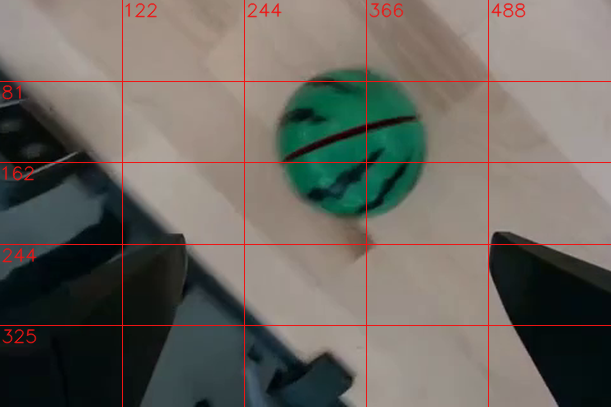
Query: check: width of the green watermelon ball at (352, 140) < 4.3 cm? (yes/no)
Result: No.
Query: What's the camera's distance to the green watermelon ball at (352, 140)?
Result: 14.3 cm.
